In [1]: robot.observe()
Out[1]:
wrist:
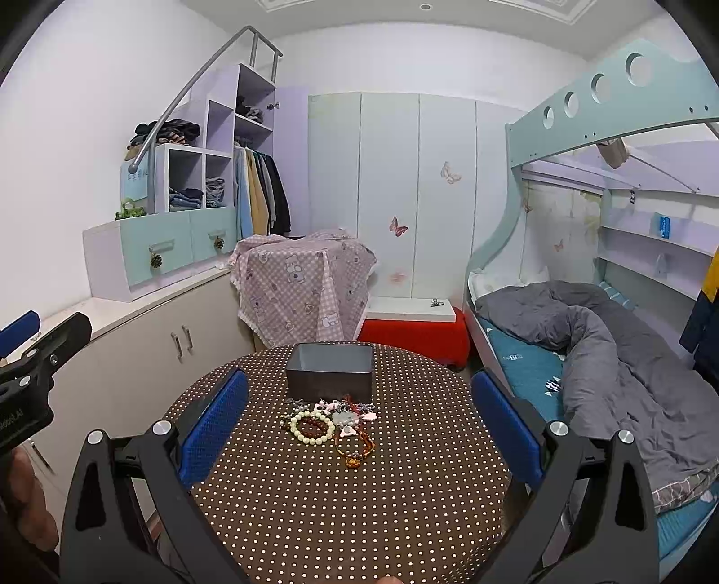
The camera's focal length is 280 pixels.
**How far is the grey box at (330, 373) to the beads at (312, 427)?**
I get 9.2 centimeters.

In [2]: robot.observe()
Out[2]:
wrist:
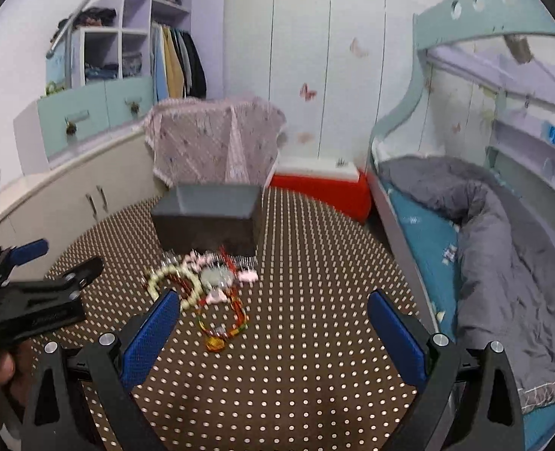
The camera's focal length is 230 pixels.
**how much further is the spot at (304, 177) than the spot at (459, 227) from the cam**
Roughly 57.5 centimeters.

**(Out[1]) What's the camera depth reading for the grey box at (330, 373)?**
42.7 centimeters or so.

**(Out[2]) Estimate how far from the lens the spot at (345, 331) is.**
Depth: 22.0 centimeters.

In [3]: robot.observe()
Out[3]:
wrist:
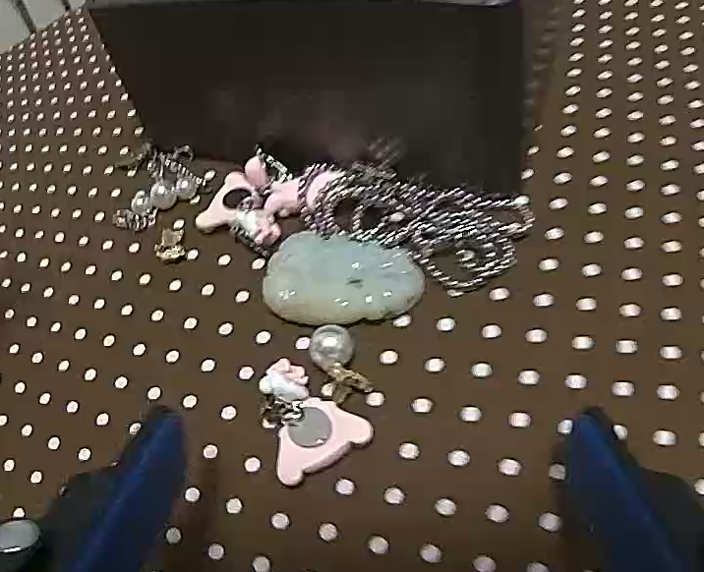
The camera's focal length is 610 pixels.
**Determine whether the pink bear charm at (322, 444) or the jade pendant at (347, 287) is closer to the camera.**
The pink bear charm, I think.

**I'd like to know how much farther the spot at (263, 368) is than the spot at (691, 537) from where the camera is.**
Around 8.9 centimeters deeper.

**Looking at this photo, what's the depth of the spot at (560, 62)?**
22.0 centimeters, roughly.

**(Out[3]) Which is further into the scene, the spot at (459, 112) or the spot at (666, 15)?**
I think the spot at (666, 15).

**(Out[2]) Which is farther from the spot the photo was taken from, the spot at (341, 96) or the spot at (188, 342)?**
The spot at (341, 96) sits farther back.

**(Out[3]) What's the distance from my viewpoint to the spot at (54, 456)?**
It's 15.2 centimeters away.

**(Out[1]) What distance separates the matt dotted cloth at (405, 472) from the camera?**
30.3 centimeters, roughly.

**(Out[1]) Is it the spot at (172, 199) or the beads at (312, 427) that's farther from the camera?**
The spot at (172, 199), by depth.

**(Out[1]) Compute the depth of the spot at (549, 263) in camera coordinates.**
Its depth is about 167.0 centimeters.

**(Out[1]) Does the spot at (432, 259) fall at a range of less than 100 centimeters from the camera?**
No

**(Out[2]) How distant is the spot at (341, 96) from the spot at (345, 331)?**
About 162.3 centimeters, straight-line.

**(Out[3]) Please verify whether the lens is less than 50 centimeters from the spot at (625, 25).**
Yes

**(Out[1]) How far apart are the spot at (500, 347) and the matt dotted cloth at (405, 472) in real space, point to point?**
Around 103.7 centimeters.

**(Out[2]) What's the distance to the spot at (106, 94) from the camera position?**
The spot at (106, 94) sits about 71.2 centimeters away.

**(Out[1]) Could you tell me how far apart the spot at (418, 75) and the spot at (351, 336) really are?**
Roughly 182.1 centimeters.

